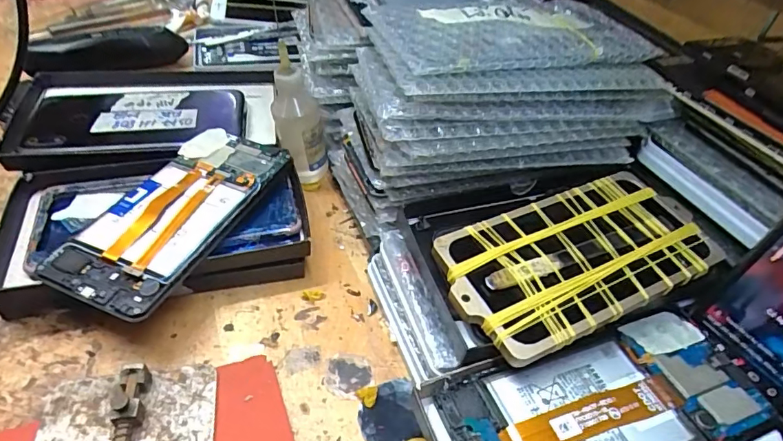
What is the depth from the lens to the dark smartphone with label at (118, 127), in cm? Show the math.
Opposite edges: (25, 124), (246, 117)
Real size across the line of sight ≈ 16.8 cm
Apparent size = sqrt((246 - 25)^2 + (124 - 117)^2) = 221 px
Focal length ≈ 480 px
Depth = focal length * real size / apparent size = 480 * 16.8 / 221 = 36.5 cm
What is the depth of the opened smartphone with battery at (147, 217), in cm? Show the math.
Opposite edges: (83, 302), (273, 145)
Real size across the line of sight ≈ 15.2 cm
Apparent size = sqrt((273 - 83)^2 + (302 - 145)^2) = 246 px
Depth = focal length * real size / apparent size = 480 * 15.2 / 246 = 29.7 cm
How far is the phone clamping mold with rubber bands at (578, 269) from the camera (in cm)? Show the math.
Opposite edges: (461, 319), (685, 209)
Real size across the line of sight ≈ 13.9 cm
Apparent size = sqrt((685 - 461)^2 + (319 - 209)^2) = 250 px
Depth = focal length * real size / apparent size = 480 * 13.9 / 250 = 26.7 cm
